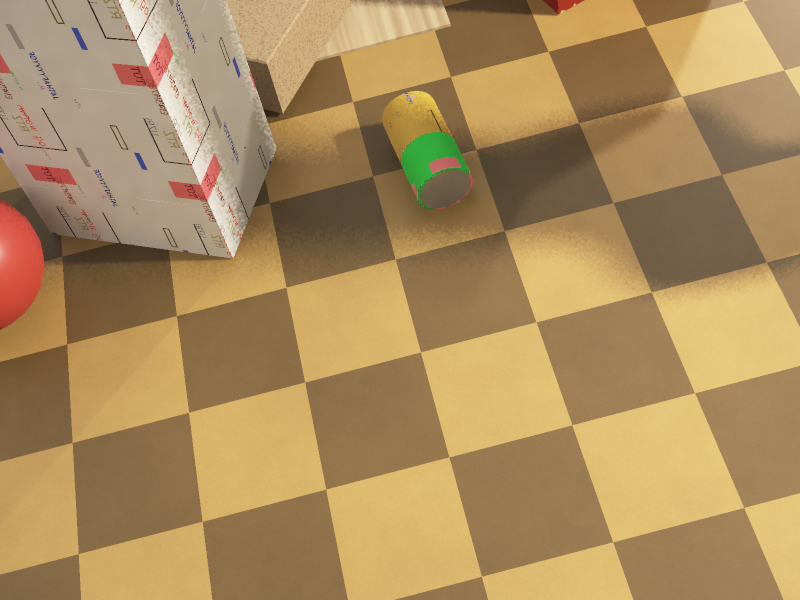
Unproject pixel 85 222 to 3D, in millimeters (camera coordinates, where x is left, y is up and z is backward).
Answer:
(141, 35, -500)

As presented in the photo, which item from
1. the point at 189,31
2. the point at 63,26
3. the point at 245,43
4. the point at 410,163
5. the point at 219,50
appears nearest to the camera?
the point at 63,26

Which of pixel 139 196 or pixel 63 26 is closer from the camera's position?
pixel 63 26

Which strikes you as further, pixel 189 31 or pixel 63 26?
pixel 189 31

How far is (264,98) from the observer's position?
53.3cm

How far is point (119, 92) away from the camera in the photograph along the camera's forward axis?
0.414 m

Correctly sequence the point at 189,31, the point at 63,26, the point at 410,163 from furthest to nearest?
the point at 410,163, the point at 189,31, the point at 63,26

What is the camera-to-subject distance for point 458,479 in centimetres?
42.3

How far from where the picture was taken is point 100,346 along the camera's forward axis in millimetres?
479

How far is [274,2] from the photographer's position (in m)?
0.531

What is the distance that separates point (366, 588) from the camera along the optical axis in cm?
40.4

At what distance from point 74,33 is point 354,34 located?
198mm

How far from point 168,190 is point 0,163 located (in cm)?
13.4

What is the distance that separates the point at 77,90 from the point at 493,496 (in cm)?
21.8

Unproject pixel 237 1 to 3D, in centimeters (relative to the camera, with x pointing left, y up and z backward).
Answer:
(7.8, 14.4, -53.5)

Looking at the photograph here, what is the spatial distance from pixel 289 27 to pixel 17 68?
144 millimetres

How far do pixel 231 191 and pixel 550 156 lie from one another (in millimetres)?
144

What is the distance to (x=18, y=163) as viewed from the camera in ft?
1.550

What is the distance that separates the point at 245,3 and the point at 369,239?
0.450ft

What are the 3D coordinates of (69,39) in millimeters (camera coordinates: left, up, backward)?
(117, 92, -395)

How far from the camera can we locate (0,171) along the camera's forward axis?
0.545 m

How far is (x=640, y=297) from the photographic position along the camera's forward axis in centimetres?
45.6

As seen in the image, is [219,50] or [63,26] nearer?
[63,26]
